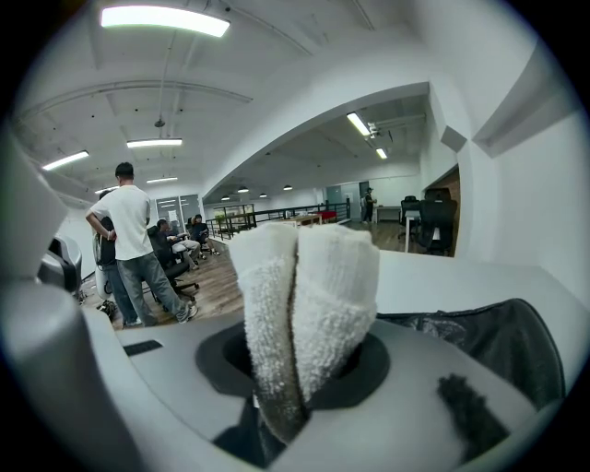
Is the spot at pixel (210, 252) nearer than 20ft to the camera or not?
yes
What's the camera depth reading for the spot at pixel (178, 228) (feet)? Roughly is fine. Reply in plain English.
From the lens, the spot at pixel (178, 228) is about 17ft away.
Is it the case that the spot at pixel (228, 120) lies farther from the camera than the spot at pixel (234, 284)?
yes
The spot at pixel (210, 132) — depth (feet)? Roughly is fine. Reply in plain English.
The z-distance from the camera to the spot at pixel (210, 132) is 10ft.
